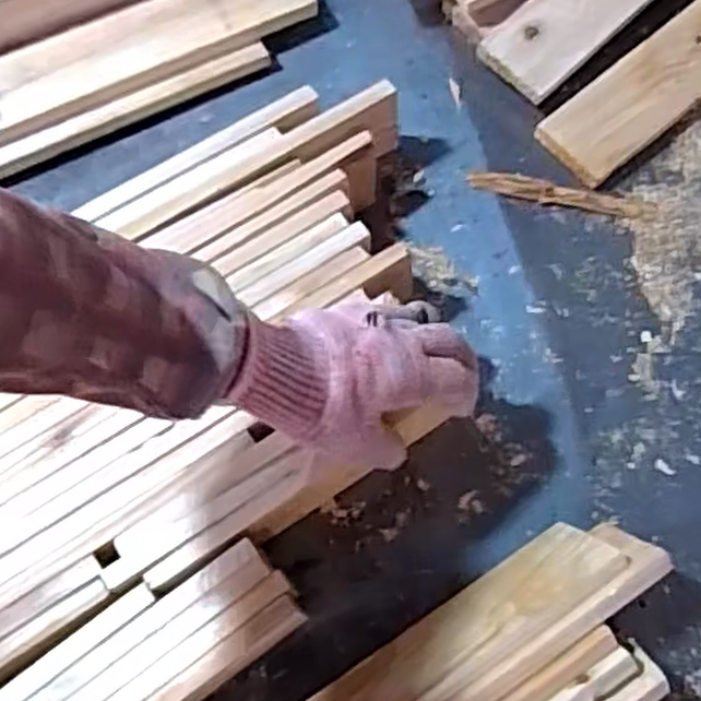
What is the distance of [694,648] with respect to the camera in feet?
1.72

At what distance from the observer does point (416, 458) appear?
57.9 cm

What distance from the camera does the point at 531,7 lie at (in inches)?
26.75

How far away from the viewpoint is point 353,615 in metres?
0.53

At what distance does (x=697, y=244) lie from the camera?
635 mm

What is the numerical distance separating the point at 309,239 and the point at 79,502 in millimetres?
235

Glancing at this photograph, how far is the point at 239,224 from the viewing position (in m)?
0.57

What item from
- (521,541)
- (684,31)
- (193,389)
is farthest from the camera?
(684,31)

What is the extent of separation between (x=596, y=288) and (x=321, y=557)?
293 mm

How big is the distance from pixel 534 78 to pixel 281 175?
0.735 ft

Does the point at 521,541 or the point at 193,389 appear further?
the point at 521,541

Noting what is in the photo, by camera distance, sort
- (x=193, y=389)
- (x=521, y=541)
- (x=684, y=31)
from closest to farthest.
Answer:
(x=193, y=389)
(x=521, y=541)
(x=684, y=31)

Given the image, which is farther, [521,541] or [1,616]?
[521,541]

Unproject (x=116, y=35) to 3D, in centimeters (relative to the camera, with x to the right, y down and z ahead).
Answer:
(-18.6, -24.6, 67.6)

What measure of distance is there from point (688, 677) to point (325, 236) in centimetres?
39.2

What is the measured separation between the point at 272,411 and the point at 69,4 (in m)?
0.42

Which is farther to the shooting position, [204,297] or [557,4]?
[557,4]

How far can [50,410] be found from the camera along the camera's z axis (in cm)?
52.5

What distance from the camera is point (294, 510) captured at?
535 mm

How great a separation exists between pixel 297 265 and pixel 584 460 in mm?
247

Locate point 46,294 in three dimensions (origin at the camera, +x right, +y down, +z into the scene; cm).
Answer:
(-12.3, -2.1, 33.3)

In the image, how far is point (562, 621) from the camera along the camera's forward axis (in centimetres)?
47.1

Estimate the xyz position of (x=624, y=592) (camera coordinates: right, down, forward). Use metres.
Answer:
(0.170, 0.151, 0.479)
